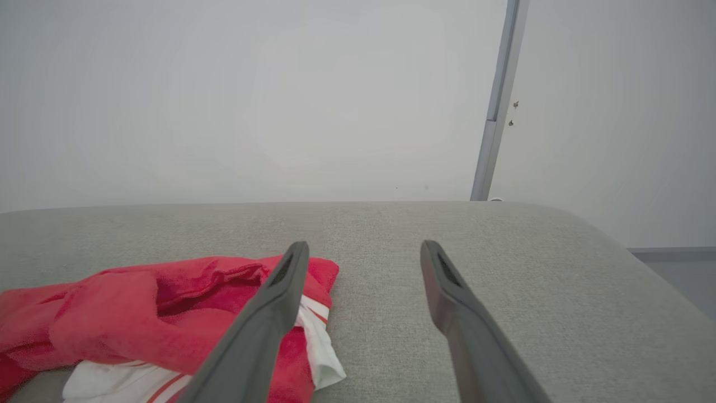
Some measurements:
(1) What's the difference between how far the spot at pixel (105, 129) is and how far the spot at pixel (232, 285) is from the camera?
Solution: From the camera, the spot at pixel (105, 129) is more distant than the spot at pixel (232, 285) by 309 mm.
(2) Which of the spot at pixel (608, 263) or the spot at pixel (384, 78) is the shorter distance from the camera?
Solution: Of the spot at pixel (608, 263) and the spot at pixel (384, 78), the camera is closer to the spot at pixel (608, 263).
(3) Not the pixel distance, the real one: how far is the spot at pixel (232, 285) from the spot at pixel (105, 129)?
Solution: In the real scene, the spot at pixel (232, 285) and the spot at pixel (105, 129) are separated by 542 mm, point to point.
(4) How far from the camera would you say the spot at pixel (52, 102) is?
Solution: The camera is separated from the spot at pixel (52, 102) by 508 mm.
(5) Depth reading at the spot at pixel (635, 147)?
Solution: The spot at pixel (635, 147) sits 631 mm from the camera.
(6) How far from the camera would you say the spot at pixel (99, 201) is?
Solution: The estimated depth of the spot at pixel (99, 201) from the camera is 605 mm.
